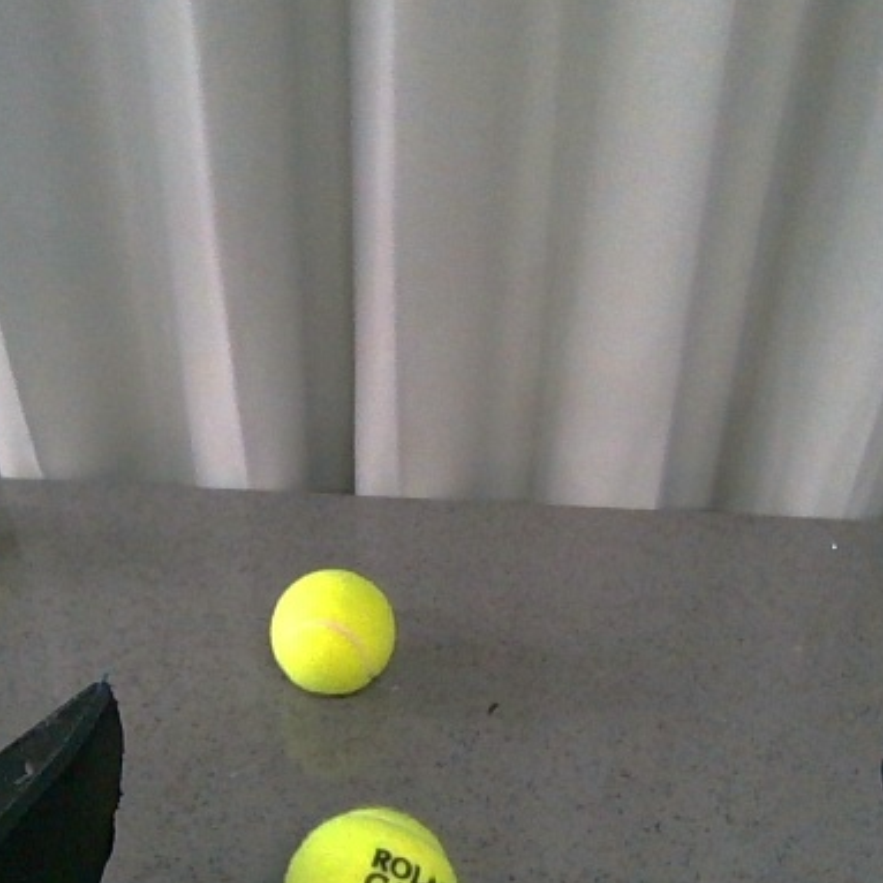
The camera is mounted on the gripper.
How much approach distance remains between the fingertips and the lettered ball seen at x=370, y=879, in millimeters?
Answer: The lettered ball seen at x=370, y=879: 145 millimeters.
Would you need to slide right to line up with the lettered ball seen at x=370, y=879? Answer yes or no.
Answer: no
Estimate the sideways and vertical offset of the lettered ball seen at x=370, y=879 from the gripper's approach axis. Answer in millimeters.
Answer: You'd move 24 millimeters left and 214 millimeters down.
